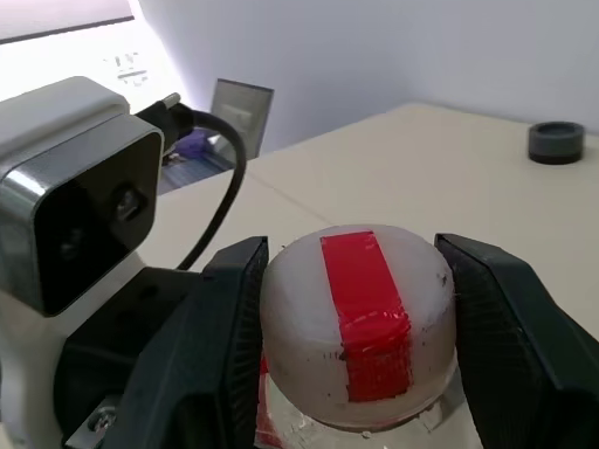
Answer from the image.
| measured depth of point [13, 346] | 116 mm |
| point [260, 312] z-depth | 87 mm |
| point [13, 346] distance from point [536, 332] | 117 mm |
